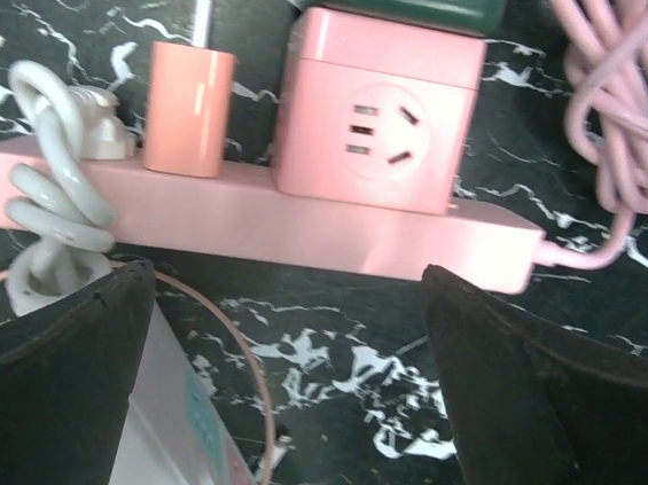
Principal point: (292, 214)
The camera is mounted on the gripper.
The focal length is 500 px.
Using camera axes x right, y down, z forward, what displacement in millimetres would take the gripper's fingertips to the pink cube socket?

(31, -46, 9)

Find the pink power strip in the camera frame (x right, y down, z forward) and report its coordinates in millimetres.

(-6, -1, 171)

